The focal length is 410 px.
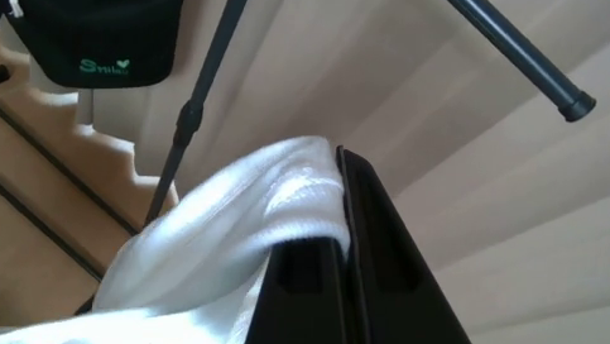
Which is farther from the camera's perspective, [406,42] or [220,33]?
[406,42]

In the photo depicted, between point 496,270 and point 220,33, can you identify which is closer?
point 220,33

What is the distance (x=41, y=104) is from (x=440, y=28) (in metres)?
1.324

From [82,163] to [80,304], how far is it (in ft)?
1.492

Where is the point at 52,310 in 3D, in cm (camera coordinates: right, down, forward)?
(-69.1, 37.8, 109.6)

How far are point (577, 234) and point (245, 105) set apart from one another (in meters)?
0.688

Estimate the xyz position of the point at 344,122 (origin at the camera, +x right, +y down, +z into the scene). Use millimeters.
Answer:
(76, -99, 807)

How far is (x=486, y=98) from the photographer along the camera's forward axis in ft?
2.037

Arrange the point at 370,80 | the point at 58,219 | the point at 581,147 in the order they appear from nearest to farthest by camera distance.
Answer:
the point at 581,147
the point at 370,80
the point at 58,219

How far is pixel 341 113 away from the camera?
2.609 feet

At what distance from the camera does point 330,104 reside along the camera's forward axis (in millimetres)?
798

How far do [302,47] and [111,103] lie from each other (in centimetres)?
76.8

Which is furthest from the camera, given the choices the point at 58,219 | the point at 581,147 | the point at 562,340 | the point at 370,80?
the point at 58,219

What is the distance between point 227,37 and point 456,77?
358mm

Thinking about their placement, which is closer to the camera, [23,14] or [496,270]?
[23,14]

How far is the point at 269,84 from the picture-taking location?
84.3 cm

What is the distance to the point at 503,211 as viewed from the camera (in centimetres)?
73.1

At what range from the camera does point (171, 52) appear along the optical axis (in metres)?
0.805

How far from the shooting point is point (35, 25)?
662mm

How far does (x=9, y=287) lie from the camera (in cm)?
108.0

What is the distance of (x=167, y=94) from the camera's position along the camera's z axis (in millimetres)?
1072

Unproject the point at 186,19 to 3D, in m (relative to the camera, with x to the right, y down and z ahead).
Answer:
(-0.250, -0.321, 0.862)

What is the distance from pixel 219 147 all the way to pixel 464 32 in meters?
0.700
